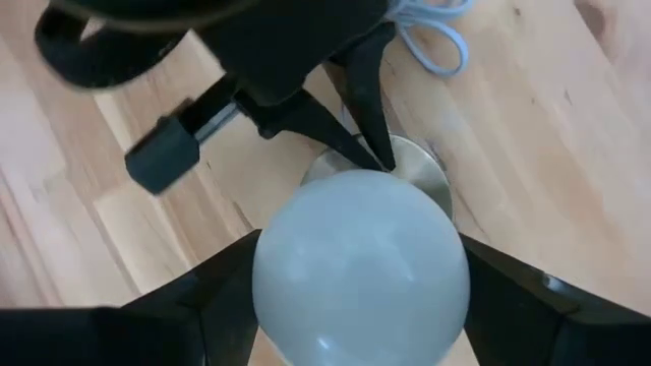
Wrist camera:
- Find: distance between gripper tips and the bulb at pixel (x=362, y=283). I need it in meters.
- Roughly 0.033 m.
